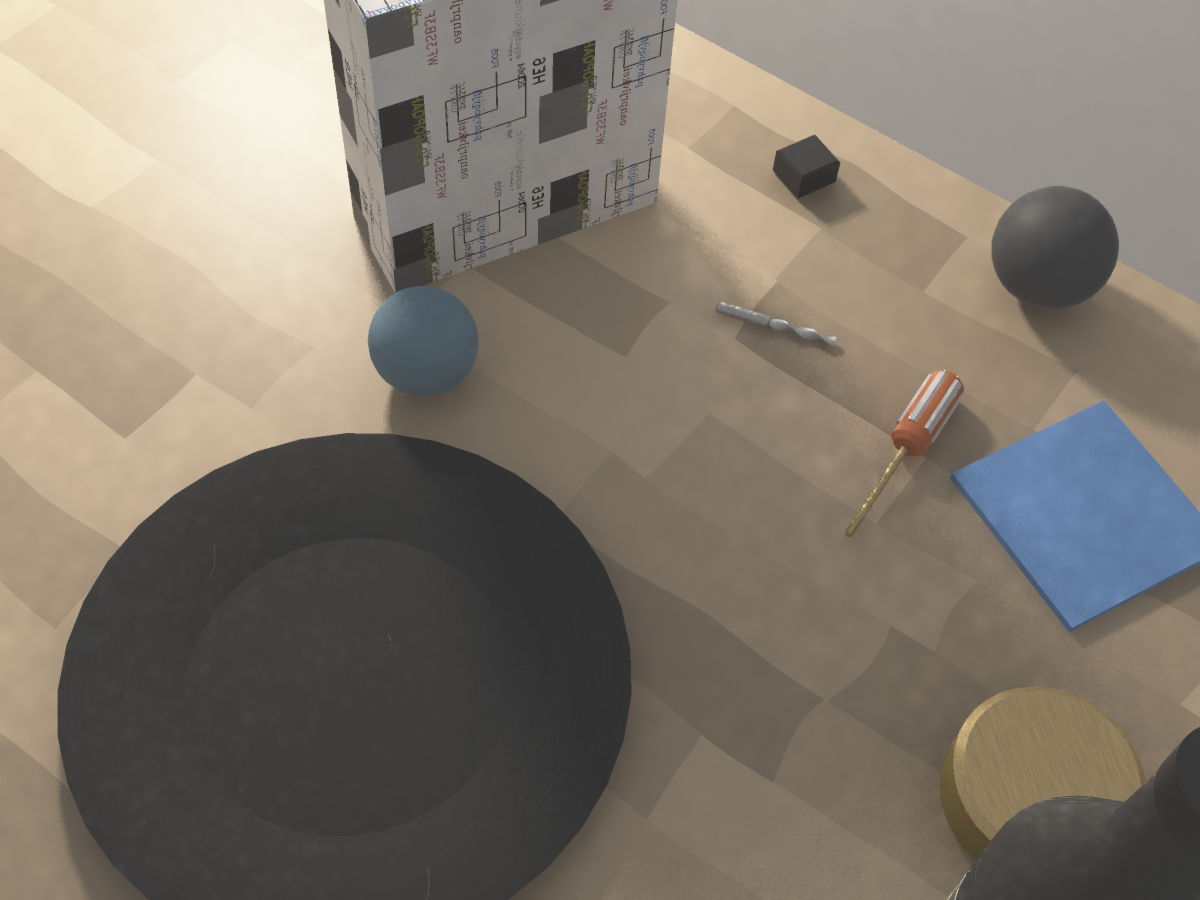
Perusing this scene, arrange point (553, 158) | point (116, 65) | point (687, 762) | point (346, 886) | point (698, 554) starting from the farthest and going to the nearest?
1. point (116, 65)
2. point (553, 158)
3. point (698, 554)
4. point (687, 762)
5. point (346, 886)

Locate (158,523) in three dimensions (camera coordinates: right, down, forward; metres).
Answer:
(-0.214, 0.036, 0.757)

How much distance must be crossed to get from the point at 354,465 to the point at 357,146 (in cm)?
16.6

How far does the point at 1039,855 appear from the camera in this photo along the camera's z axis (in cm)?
47.8

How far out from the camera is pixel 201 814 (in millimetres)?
685

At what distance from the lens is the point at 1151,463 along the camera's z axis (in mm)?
809

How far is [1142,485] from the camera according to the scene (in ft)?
2.63

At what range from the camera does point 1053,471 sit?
804 mm

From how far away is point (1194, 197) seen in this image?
1.14 m

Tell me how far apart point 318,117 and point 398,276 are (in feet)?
0.47

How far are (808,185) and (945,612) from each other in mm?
273

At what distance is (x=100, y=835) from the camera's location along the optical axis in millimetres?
672

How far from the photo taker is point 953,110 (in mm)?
1221

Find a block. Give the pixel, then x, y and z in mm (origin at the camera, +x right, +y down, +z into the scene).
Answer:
[806, 166], at (118, -162, 894)

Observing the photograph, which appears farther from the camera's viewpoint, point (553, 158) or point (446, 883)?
point (553, 158)

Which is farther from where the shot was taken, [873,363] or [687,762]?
[873,363]

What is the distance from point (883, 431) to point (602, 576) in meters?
0.18

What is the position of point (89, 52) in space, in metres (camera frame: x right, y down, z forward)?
(-0.310, -0.241, 0.948)
